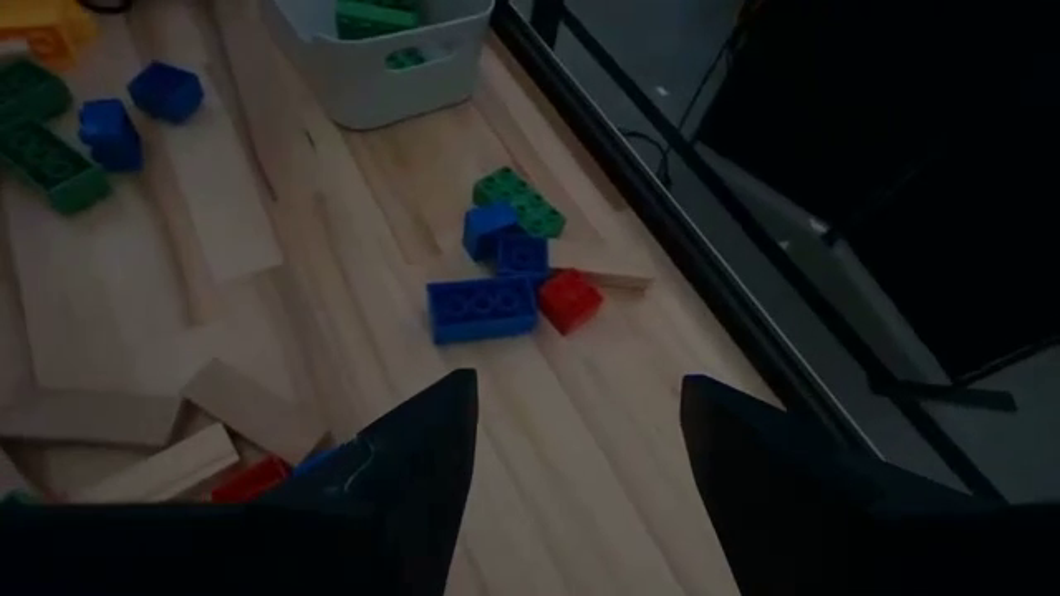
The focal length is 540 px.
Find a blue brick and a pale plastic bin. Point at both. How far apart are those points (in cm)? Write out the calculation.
Blue brick: pixel (484, 308), depth: about 33.1 cm
Pale plastic bin: pixel (373, 96), depth: about 38.9 cm
Gap across the image: about 17.6 cm
Depth gap = 38.9 - 33.1 = 5.8 cm
Distance = sqrt(gap across the image^2 + depth gap^2) = sqrt(17.6^2 + 5.8^2) = 18.5 cm
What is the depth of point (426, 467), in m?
0.072
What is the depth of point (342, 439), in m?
0.294
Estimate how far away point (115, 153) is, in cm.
34.2
